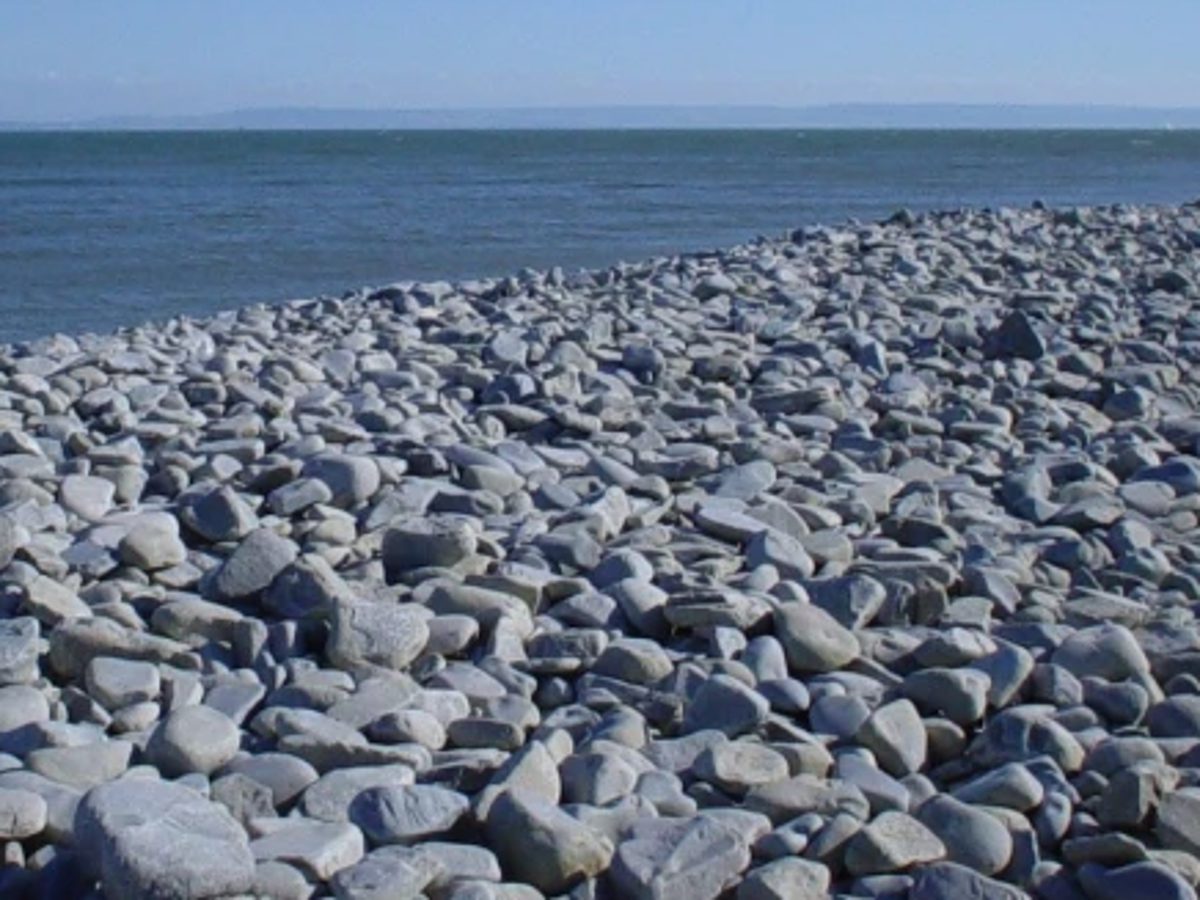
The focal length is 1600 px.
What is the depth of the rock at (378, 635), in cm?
308.8
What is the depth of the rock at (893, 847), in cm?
236.9
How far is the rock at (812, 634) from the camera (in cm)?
315.6
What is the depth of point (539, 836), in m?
2.328
